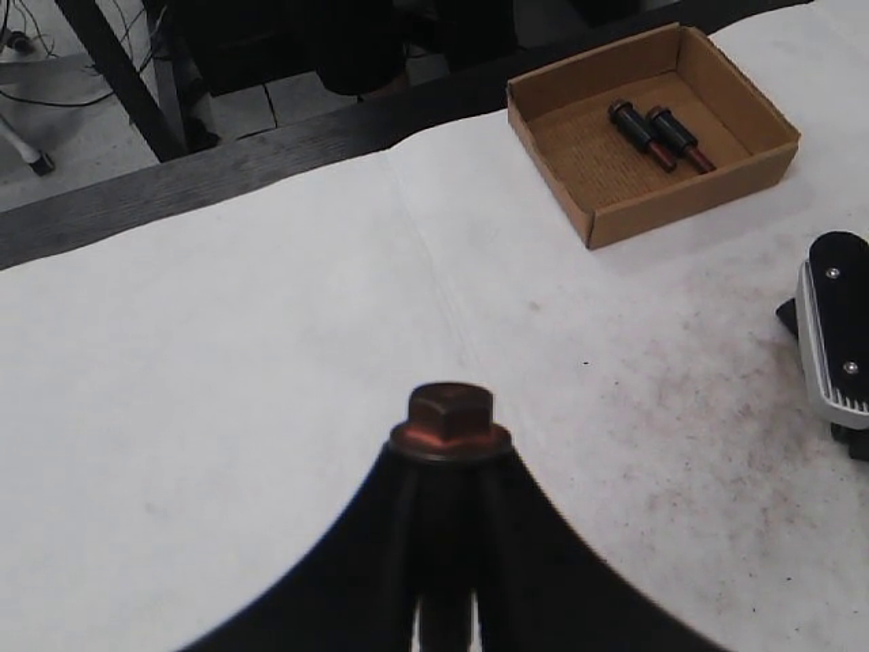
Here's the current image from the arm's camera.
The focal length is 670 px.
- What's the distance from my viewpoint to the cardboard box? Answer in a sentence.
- The cardboard box has a depth from the camera of 18.3 inches.
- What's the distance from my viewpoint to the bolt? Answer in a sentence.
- The bolt has a depth from the camera of 4.2 inches.
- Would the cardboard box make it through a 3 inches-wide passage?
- No.
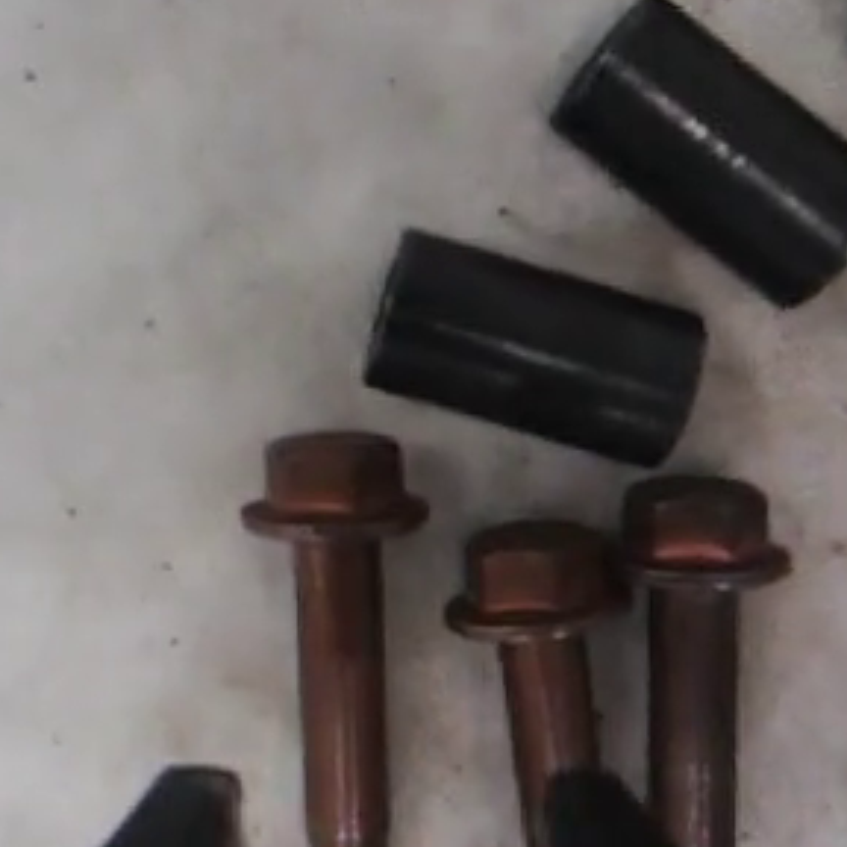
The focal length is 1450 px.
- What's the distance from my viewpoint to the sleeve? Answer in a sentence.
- The sleeve has a depth from the camera of 5.9 inches.
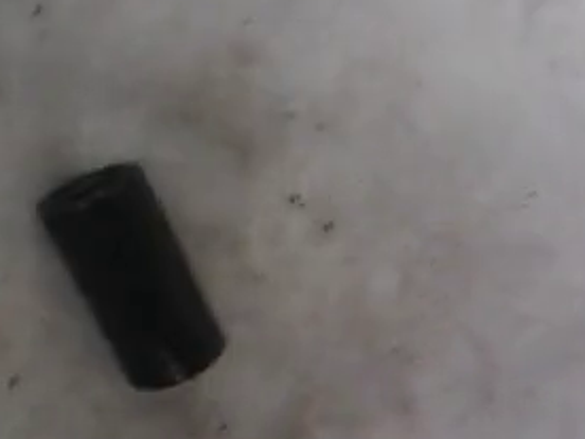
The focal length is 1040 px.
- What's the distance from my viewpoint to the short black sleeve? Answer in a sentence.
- The short black sleeve has a depth from the camera of 6.2 inches.
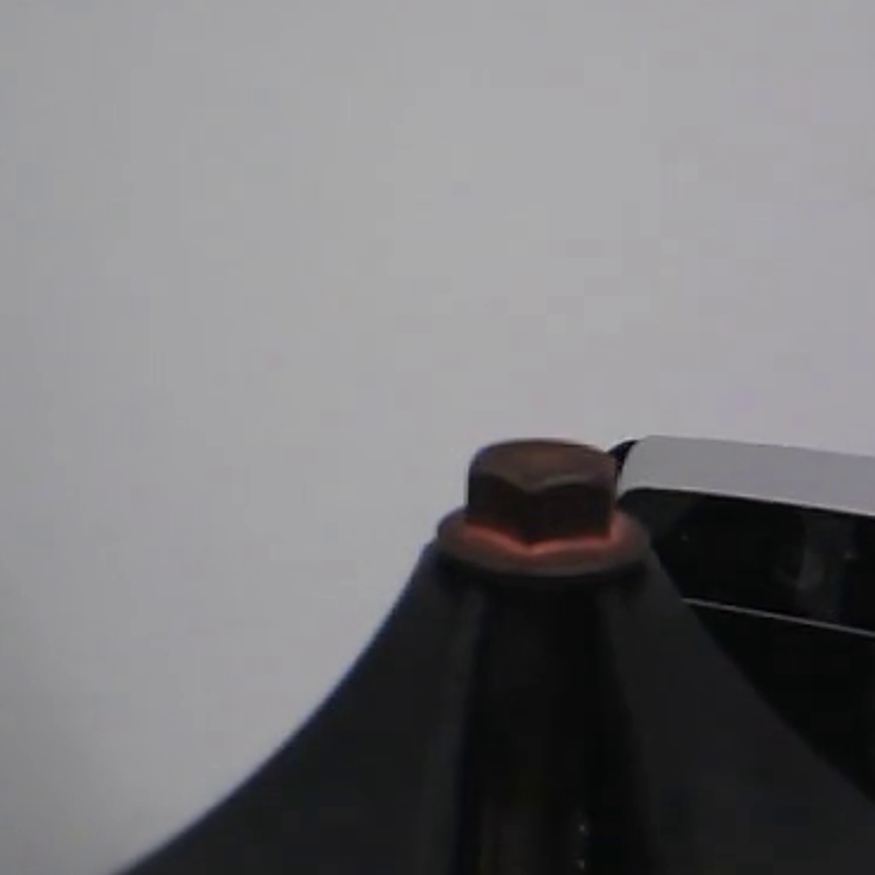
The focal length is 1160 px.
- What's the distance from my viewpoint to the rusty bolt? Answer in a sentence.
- The rusty bolt has a depth from the camera of 4.2 inches.
